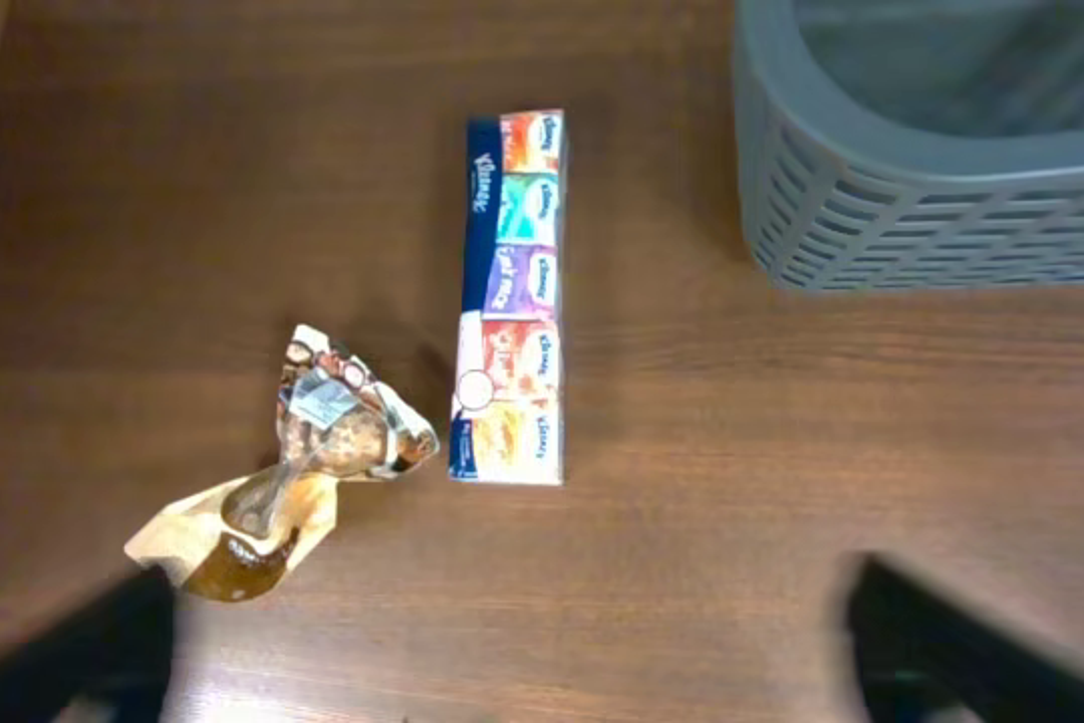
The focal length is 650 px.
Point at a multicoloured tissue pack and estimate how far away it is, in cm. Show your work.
Location: (508, 420)
Edges: (505, 483), (520, 113)
Apparent size = sqrt((520 - 505)^2 + (483 - 113)^2) = 370 px
True size: about 26.5 cm
Distance from the camera = focal length * true size / apparent size = 650 * 26.5 / 370 = 46.6 cm
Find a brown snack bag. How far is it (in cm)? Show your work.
Location: (231, 535)
Edges: (204, 595), (375, 379)
Apparent size = sqrt((375 - 204)^2 + (595 - 379)^2) = 275 px
True size: about 18.5 cm
Distance from the camera = focal length * true size / apparent size = 650 * 18.5 / 275 = 43.7 cm
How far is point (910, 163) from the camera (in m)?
0.23
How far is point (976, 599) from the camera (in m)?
0.43
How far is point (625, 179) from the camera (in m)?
0.52
